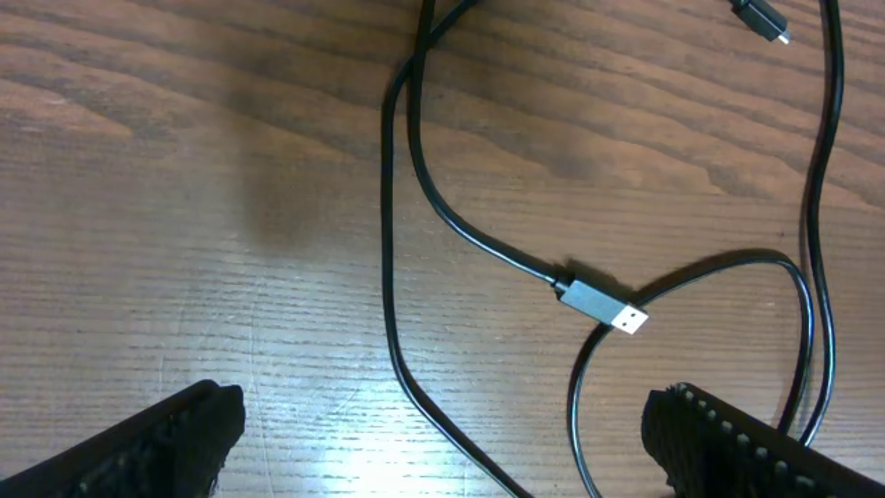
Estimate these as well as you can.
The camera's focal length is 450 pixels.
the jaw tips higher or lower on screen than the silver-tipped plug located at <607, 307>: Lower.
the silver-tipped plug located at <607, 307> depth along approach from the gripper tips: 3.8 inches.
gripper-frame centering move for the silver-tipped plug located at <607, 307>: Right 2.8 inches, down 1.5 inches.
